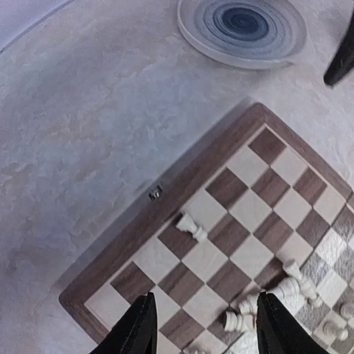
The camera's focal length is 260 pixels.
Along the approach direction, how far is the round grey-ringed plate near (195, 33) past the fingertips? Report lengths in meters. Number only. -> 0.295
